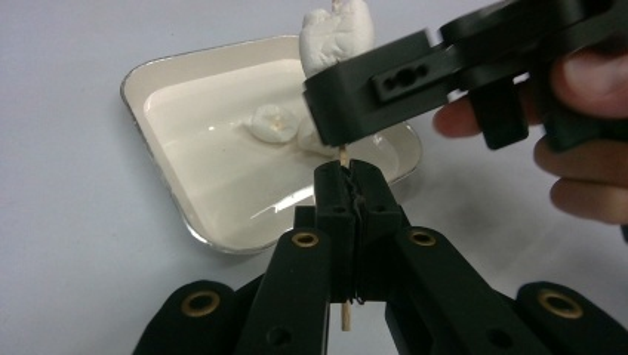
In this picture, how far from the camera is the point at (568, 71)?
Roughly 3.6 inches.
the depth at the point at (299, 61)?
The depth is 10.3 inches.
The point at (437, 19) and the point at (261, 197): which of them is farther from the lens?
The point at (437, 19) is more distant.
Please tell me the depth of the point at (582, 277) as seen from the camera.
7.6 inches from the camera.
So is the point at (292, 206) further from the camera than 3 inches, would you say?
yes
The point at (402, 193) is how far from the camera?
The camera is 8.0 inches from the point at (402, 193).
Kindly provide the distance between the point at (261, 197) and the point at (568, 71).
About 5.6 inches, straight-line.
